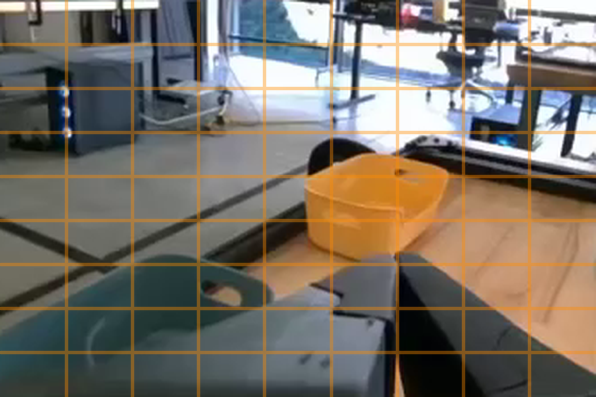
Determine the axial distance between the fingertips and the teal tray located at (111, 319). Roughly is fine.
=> 8 in.
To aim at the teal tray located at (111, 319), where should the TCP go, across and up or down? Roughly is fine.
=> Left by 6 in, down by 6 in.
